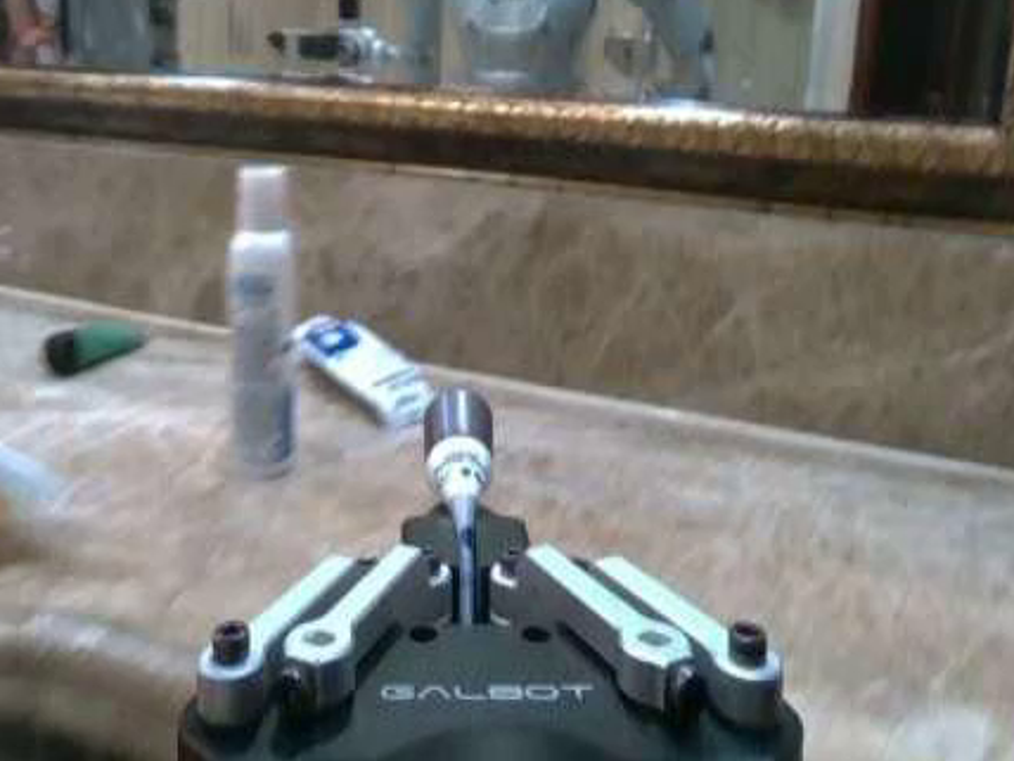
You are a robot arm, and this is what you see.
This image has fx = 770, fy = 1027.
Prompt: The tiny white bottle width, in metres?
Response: 0.037 meters.

